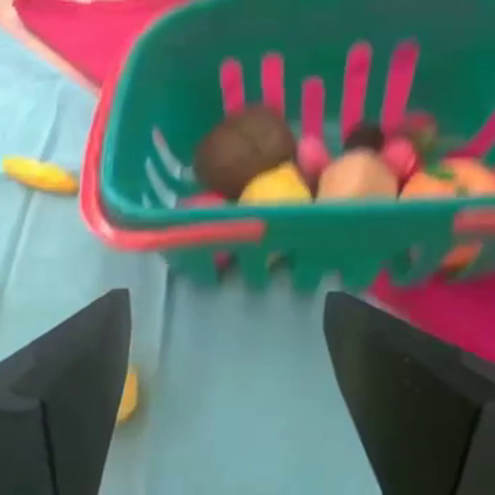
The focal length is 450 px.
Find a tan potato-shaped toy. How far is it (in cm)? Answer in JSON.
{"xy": [359, 178], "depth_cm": 24.2}
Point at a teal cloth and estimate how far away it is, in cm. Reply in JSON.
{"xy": [239, 428], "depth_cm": 22.0}
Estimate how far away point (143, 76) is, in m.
0.26
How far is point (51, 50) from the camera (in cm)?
42.8
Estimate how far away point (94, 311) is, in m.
0.09
